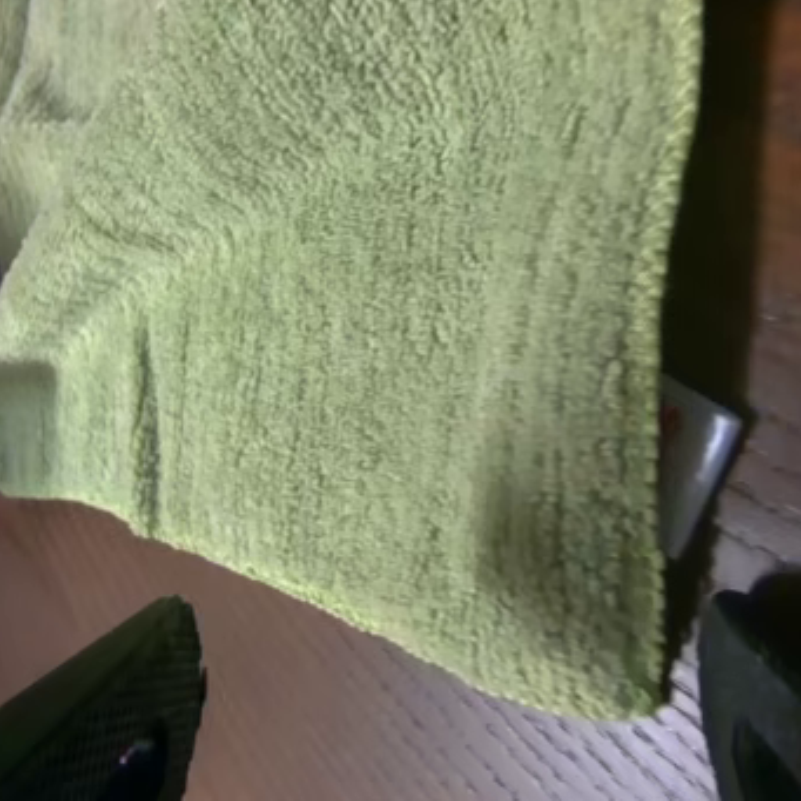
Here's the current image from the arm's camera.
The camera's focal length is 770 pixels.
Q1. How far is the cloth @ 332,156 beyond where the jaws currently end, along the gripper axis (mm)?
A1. 75

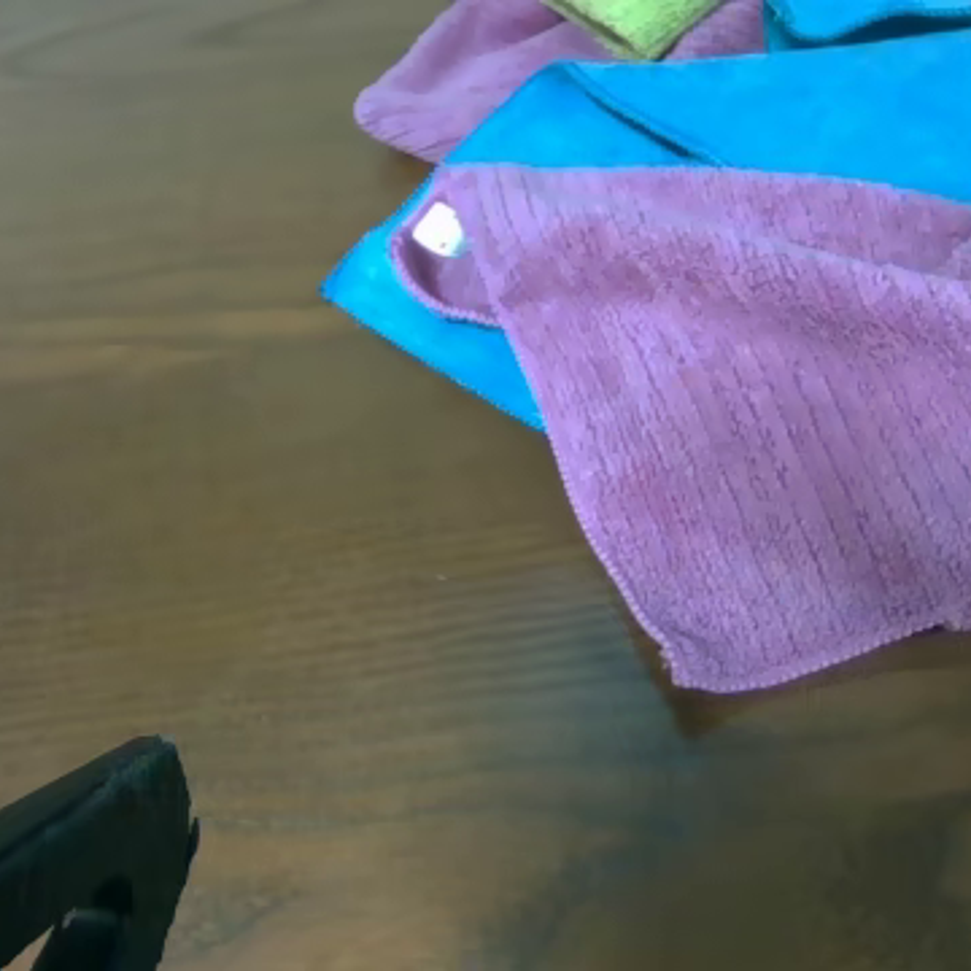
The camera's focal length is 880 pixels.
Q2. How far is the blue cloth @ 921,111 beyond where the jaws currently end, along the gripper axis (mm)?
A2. 249

